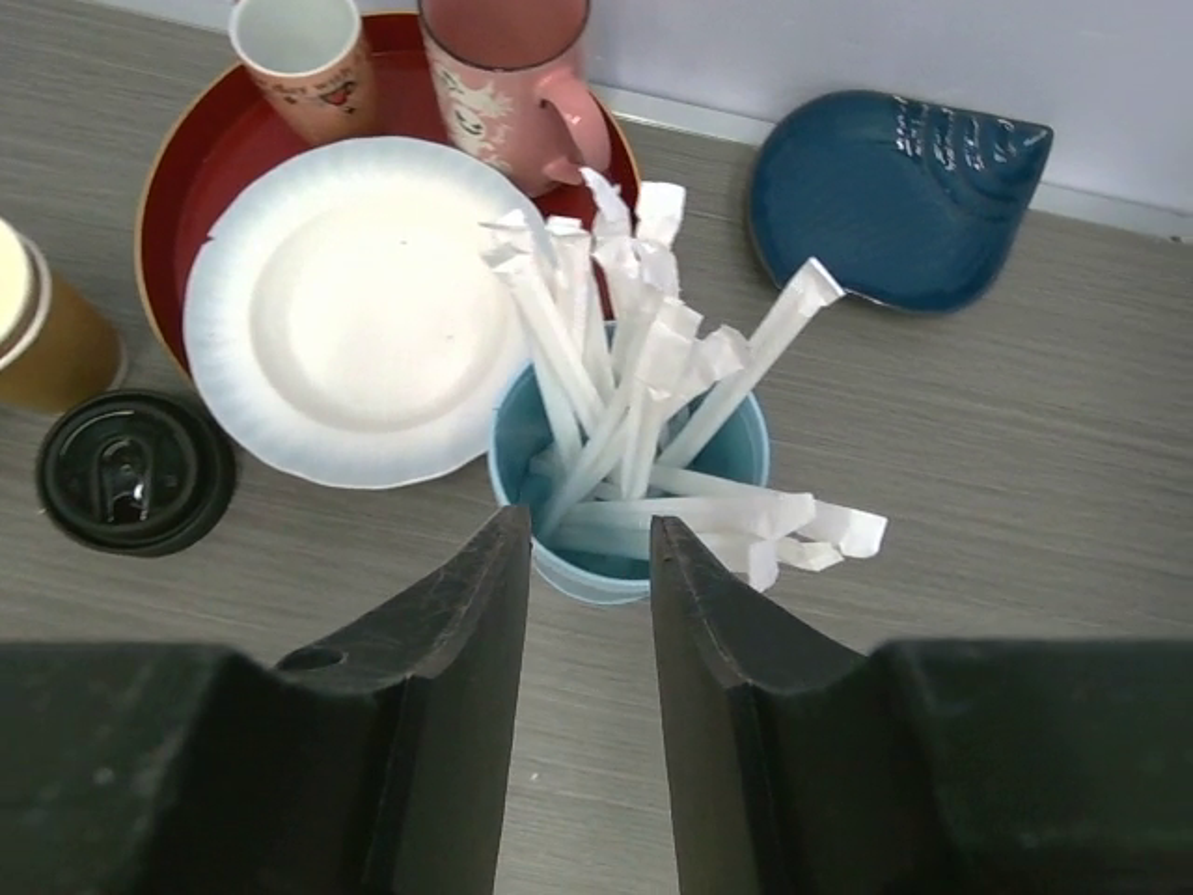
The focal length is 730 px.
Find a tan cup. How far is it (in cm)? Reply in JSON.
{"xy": [301, 47], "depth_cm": 40.9}
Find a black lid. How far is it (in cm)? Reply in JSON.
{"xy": [135, 467], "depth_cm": 37.7}
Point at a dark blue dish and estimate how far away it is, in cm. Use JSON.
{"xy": [908, 194], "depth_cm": 46.9}
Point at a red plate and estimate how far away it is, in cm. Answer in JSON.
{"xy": [230, 138], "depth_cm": 46.9}
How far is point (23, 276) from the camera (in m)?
0.33
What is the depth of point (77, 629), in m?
0.40
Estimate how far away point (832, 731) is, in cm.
4.4
